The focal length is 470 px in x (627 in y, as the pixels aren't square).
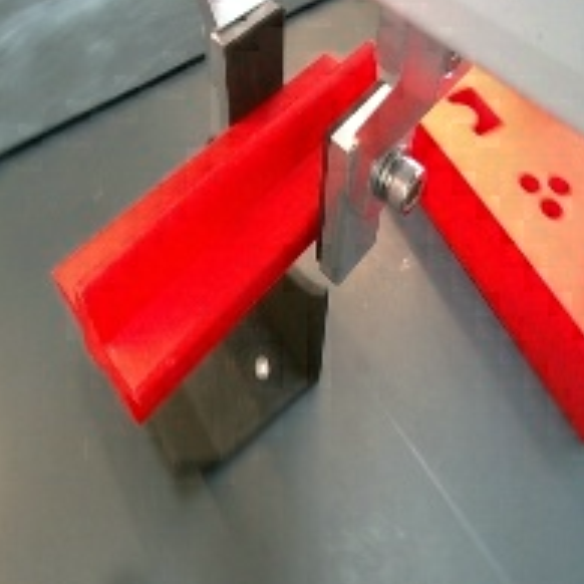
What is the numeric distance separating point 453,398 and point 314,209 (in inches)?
8.34

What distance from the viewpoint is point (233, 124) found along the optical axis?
0.143 meters

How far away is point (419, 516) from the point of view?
275mm

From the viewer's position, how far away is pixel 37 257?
1.165 feet

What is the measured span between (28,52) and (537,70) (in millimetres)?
452

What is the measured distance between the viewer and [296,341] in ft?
0.995

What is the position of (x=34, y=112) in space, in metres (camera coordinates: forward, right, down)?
(0.406, -0.229, -0.120)

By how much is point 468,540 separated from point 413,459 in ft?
0.145

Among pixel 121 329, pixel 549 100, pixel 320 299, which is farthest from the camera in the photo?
pixel 320 299

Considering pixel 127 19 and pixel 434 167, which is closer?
pixel 434 167

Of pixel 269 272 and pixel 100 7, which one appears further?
pixel 100 7

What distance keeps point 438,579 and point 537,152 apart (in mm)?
233

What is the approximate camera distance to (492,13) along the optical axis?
65 mm

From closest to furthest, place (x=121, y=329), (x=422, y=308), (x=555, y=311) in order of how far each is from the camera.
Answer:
(x=121, y=329) → (x=555, y=311) → (x=422, y=308)

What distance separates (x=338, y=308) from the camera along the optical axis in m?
0.340

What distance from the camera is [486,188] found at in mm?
327

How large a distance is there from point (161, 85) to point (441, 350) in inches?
12.61

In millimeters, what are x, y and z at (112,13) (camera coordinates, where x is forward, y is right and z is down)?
(432, -168, -196)

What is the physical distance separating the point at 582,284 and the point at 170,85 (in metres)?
0.369

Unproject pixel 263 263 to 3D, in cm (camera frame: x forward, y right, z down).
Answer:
(12.5, -0.8, -0.6)

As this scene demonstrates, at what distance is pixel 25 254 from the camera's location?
35.7 centimetres

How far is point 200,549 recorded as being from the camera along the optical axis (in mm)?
263
